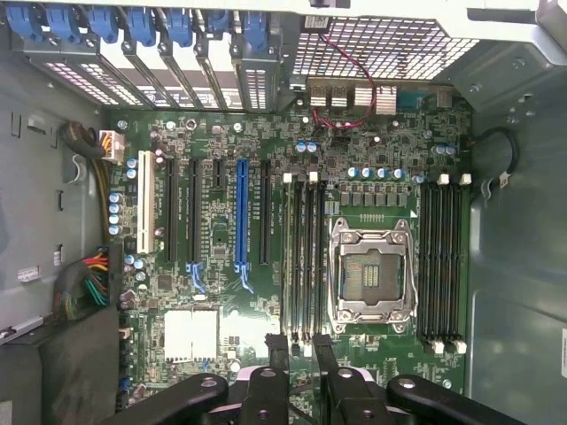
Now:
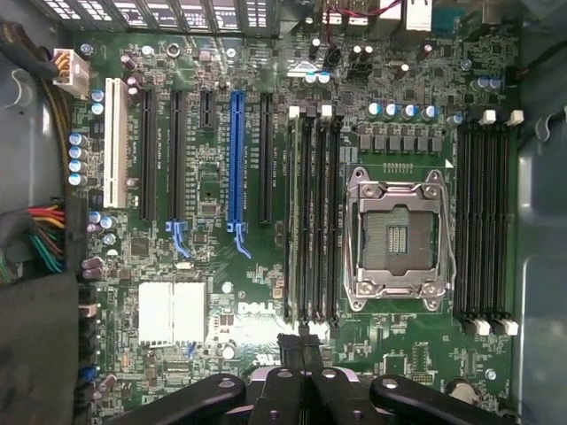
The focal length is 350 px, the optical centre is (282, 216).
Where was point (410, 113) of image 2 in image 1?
[381, 175]
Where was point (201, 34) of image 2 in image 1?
[213, 111]
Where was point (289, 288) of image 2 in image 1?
[283, 315]
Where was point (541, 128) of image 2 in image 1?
[485, 189]
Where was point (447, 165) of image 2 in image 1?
[412, 215]
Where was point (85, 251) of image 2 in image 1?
[121, 286]
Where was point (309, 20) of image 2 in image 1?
[300, 102]
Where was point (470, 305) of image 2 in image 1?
[430, 329]
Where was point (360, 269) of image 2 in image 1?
[340, 300]
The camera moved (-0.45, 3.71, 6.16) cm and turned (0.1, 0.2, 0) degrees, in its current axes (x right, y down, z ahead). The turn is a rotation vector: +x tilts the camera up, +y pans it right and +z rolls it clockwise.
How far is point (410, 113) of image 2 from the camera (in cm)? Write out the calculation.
Same point in image 1: (381, 175)
Lens distortion: small
Without the rotation = (381, 175) rotated by (-0.1, -0.2, 0) degrees = (380, 176)
Shift in y = 176 − 113 = 63 px
Pixels from centre = 176 − 216 = -40 px
Depth = (focal length × move down − pixels from centre × move ahead) / shift = (350 × 3.71 − (-40) × 6.16) / 63 = (1298.5 − (-246.4)) / 63 = 1544.9 / 63 = 24.5 cm
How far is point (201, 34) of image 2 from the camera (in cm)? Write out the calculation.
Same point in image 1: (213, 111)
Lens distortion: small
Without the rotation = (213, 111) rotated by (-0.1, -0.2, 0) degrees = (212, 112)
Shift in y = 112 − 34 = 78 px
Pixels from centre = 112 − 216 = -104 px
Depth = (focal length × move down − pixels from centre × move ahead) / shift = (350 × 3.71 − (-104) × 6.16) / 78 = (1298.5 − (-640.64)) / 78 = 1939.14 / 78 = 24.9 cm
